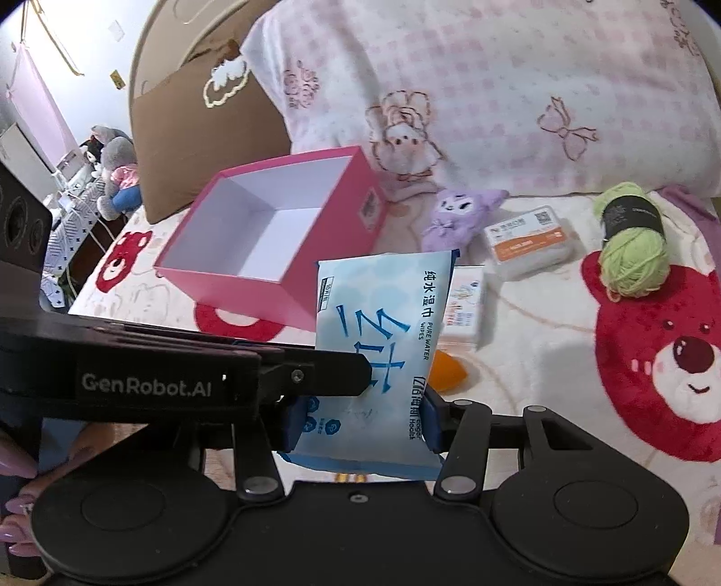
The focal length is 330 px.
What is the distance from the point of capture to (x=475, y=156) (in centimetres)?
36.1

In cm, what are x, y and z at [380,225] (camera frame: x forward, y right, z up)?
(43.0, 2.9, 11.5)

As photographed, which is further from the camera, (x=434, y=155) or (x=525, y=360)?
(x=434, y=155)

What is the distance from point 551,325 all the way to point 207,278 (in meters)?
0.374

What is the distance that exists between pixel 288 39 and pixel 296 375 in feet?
1.647

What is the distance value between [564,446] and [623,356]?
242 mm

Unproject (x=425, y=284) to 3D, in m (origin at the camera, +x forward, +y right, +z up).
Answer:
(0.137, 0.028, 0.012)

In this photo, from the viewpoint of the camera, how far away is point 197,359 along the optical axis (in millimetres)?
62

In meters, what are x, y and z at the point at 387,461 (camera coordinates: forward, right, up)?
(0.121, 0.011, -0.057)

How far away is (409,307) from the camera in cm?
13.5

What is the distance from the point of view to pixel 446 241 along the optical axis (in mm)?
340

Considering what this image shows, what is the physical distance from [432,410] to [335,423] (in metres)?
0.043

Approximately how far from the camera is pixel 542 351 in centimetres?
27.2

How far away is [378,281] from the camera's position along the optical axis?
14.5 cm

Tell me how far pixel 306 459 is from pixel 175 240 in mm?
456

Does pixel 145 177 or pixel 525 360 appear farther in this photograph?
pixel 145 177

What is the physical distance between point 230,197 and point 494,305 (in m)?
0.462

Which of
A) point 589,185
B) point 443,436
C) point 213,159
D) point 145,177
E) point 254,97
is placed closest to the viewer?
point 443,436

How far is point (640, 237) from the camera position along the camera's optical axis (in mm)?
211

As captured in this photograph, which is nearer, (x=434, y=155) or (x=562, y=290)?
(x=562, y=290)

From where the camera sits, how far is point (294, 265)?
308 mm

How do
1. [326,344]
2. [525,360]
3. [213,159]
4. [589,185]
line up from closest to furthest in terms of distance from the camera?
1. [326,344]
2. [525,360]
3. [589,185]
4. [213,159]

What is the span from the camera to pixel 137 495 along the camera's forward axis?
0.047 meters
